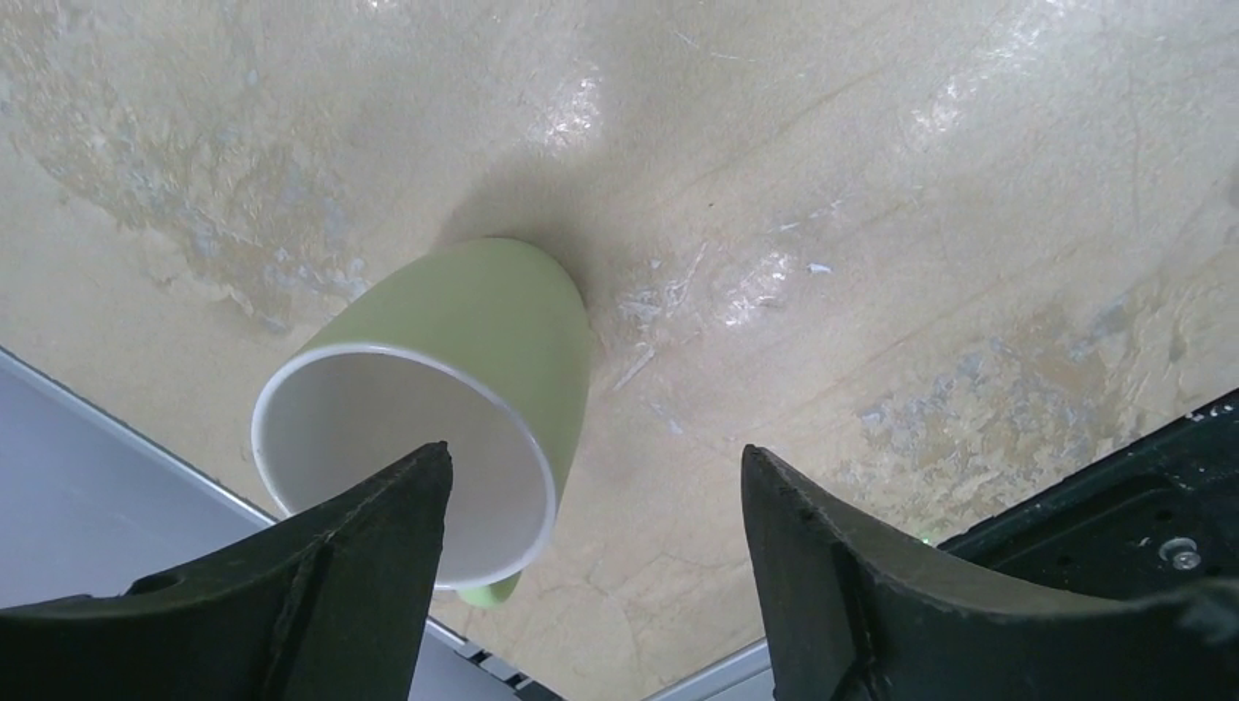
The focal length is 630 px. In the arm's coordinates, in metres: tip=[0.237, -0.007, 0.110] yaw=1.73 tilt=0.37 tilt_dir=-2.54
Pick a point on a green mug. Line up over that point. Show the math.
Green mug: pixel (449, 361)
Going straight down, the gripper lands at: (650, 291)
Gap right in the image ≈ -0.033 m
Gap up in the image ≈ 0.023 m, ignoring height (the point only appears below the landing spot because of the viewpoint)
Image right, in the arm's axes = (cos(yaw), sin(yaw)) = (cos(1.73), sin(1.73)) = (-0.159, 0.987)
Image up, in the arm's axes = (-sin(yaw), cos(yaw)) = (-0.987, -0.159)
Move = gap right · image right + gap up · image up = -0.033 · (-0.159, 0.987) + 0.023 · (-0.987, -0.159) = (-0.017, -0.036) m
Goal = tip + move = (0.237, -0.007) + (-0.017, -0.036) = (0.220, -0.043) m
Length of the move = √((-0.017)² + (-0.036)²) = 0.040 m
Lined up already (within 0.02 m)? 0.040 ≥ 0.02, so no
